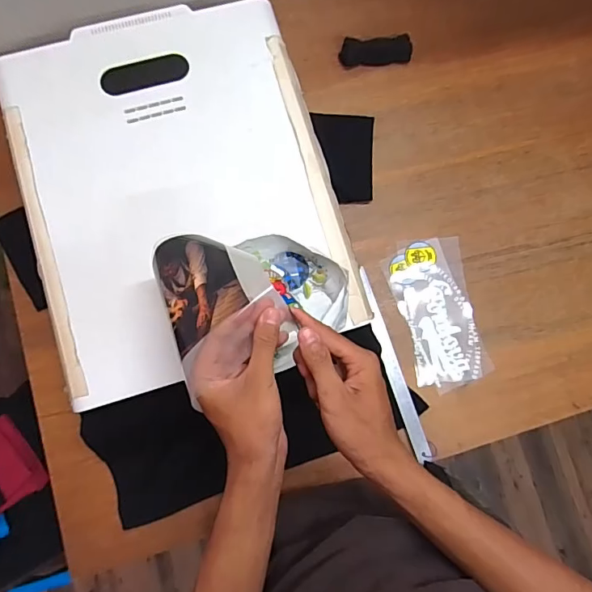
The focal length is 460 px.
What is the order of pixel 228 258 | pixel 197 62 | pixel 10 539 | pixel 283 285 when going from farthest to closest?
pixel 10 539 → pixel 197 62 → pixel 283 285 → pixel 228 258

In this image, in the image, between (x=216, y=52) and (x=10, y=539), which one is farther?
(x=10, y=539)

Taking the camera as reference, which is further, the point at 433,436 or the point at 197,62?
the point at 433,436

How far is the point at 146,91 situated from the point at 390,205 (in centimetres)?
42.9

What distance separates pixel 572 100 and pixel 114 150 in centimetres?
82.3

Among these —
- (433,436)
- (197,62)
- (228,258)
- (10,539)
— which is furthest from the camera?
(10,539)

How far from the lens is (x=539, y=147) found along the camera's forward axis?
0.838m

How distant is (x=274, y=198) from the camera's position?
0.630 m

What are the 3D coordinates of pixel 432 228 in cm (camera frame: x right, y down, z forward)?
(24.0, -11.9, 80.5)

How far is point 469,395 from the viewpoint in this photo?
757mm

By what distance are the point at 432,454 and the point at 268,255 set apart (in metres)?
0.420

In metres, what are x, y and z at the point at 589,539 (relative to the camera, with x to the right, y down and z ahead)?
(0.953, 0.790, 1.478)

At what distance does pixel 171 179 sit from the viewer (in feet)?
2.036

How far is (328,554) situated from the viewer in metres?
0.368

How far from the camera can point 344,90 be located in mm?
824

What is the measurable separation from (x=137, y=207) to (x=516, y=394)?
26.05 inches

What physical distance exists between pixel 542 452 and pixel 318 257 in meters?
1.334

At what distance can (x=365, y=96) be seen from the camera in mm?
828

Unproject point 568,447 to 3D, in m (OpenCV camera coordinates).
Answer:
(0.901, 0.502, 1.509)

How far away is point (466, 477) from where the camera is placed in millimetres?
1502

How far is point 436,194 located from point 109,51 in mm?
564

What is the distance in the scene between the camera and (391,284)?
78.5cm

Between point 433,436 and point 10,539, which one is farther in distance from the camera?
point 10,539
